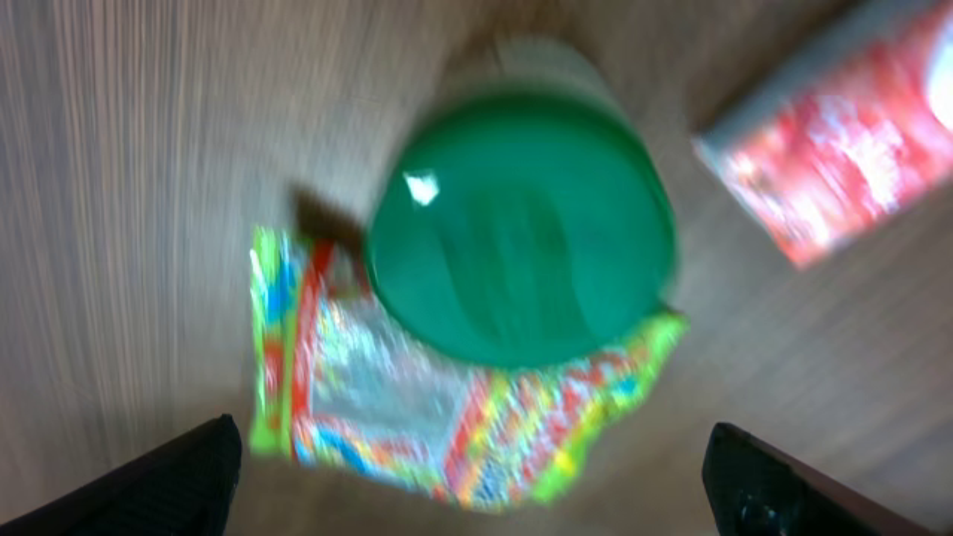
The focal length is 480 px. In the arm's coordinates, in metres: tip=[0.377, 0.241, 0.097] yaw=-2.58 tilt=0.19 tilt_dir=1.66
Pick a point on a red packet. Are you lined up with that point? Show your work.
Red packet: at (828, 151)
Going straight down, the gripper lands at: (481, 351)
Gap right in the picture ≈ 0.093 m
Gap up in the picture ≈ 0.032 m
Picture right, in the arm's axes = (cos(yaw), sin(yaw)) = (cos(-2.58), sin(-2.58)) = (-0.846, -0.533)
Picture up, in the arm's axes = (-sin(yaw), cos(yaw)) = (0.533, -0.846)
Move = gap right · picture right + gap up · picture up = 0.093 · (-0.846, -0.533) + 0.032 · (0.533, -0.846) = (-0.062, -0.077) m
Target = tip + move = (0.377, 0.241) + (-0.062, -0.077) = (0.315, 0.164) m
Length of the move = √((-0.062)² + (-0.077)²) = 0.099 m
Lined up (within 0.02 m)? 0.099 ≥ 0.02, so no
